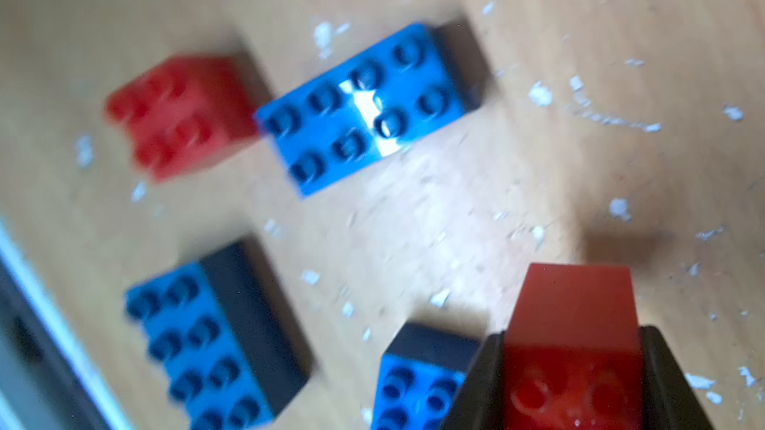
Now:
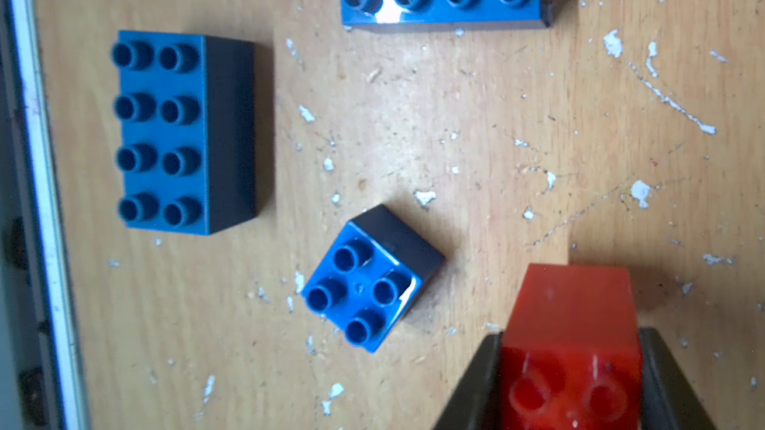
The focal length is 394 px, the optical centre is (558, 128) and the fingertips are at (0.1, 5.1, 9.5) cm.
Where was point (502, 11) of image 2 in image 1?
[430, 124]
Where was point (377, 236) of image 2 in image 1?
[413, 353]
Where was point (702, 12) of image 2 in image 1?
[604, 31]
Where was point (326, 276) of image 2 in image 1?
[385, 409]
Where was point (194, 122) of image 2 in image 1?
[219, 335]
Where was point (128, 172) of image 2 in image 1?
[185, 402]
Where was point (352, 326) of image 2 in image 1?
out of view
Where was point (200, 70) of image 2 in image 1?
[204, 290]
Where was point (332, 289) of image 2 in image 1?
[394, 418]
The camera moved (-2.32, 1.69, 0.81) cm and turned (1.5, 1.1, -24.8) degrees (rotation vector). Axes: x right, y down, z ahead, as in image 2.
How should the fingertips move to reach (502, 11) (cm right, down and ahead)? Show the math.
In image 1: (430, 124)
Lens distortion: small
With the camera's turn undone = (430, 124) rotated by (-1.5, -1.1, 24.8) degrees = (433, 79)
Parallax in x = 433 - 502 = -69 px
Pixels from centre = 433 - 558 = -125 px
Depth = (focal length * move right - pixels from centre * move ahead) / parallax = (394 * (-2.32) - (-125) * 0.81) / (-69) = (-914.08 - (-101.25)) / (-69) = -812.83 / (-69) = 11.8 cm
Right of the camera ≈ -1.7 cm
Down from the camera ≈ -3.3 cm
From the fingertips = (right, down, depth) - fingertips = (-1.7, -3.3, 11.8) - (0.1, 5.1, 9.5) = (-1.8, -8.4, 2.3) cm
Is that point where the fingertips would close? no
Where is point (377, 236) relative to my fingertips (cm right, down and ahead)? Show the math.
In image 1: (413, 353)
Lens distortion: small, but non-square pixels can throw off triangulation
Depth ≈ 13.1 cm
Right of the camera ≈ -6.1 cm
Down from the camera ≈ 3.3 cm
From the fingertips = (right, down, depth) - fingertips = (-6.1, 3.3, 13.1) - (0.1, 5.1, 9.5) = (-6.2, -1.8, 3.6) cm
Is that point where the fingertips would close? no
